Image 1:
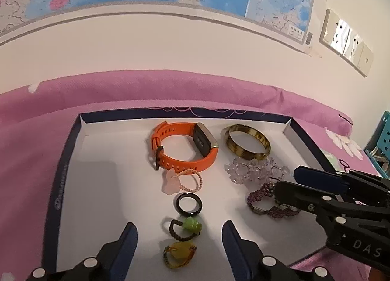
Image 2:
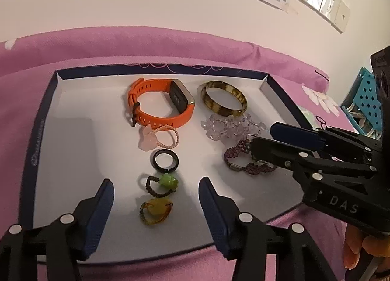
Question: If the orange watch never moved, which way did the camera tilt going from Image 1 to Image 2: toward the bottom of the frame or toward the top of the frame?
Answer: toward the bottom of the frame

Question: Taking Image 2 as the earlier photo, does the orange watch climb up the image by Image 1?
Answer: no

